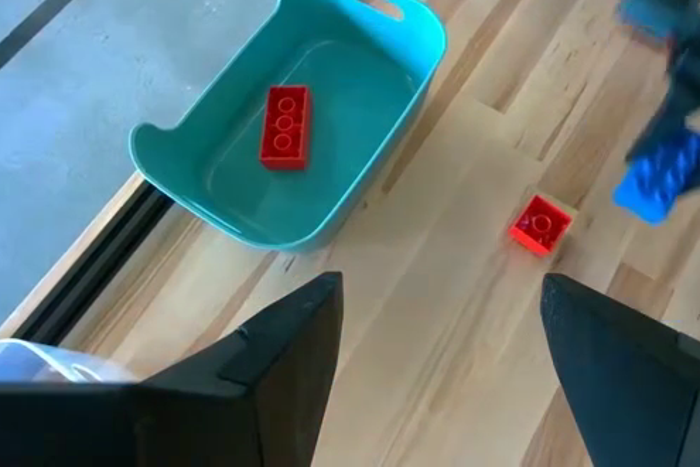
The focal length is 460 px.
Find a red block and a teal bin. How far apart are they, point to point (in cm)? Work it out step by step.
Red block: pixel (287, 106), depth ≈ 36.4 cm
Teal bin: pixel (341, 48), depth ≈ 39.2 cm
Gap across the image ≈ 6.8 cm
Depth gap = 39.2 − 36.4 = 2.8 cm
Total distance = √(gap across the image² + depth gap²) = √(6.8² + 2.8²) = 7.4 cm
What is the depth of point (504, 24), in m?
0.41
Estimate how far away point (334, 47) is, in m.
0.39
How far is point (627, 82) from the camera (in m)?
0.39
